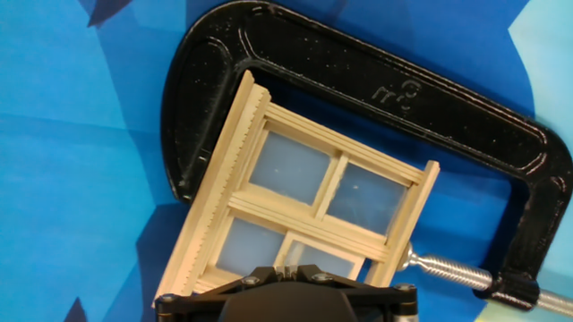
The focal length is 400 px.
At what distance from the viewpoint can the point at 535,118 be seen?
0.987 feet

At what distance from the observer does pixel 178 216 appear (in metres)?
0.279

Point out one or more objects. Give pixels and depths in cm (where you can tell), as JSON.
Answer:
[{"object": "silver rod", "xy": [448, 268], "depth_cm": 29.2}, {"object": "black metal clamp", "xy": [376, 80], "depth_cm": 27.2}, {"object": "sliding window", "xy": [313, 206]}]

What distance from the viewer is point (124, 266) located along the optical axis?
11.01 inches

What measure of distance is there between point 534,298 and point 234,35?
28.4cm

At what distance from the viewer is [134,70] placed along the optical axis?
0.860 ft

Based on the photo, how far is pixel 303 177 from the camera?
28.4cm

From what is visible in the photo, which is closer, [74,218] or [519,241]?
[74,218]

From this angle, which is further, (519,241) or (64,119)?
(519,241)

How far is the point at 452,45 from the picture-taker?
285 mm

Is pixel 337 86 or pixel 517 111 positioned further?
pixel 517 111

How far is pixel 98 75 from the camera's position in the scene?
0.260m

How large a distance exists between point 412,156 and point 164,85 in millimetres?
180

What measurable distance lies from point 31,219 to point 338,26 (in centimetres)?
24.1

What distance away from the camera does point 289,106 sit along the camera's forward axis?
0.278 m

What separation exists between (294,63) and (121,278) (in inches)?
7.42

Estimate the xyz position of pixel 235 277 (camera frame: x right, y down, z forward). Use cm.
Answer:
(-3.8, 7.9, 28.7)

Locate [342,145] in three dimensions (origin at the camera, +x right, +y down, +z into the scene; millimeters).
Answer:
(36, -15, 274)
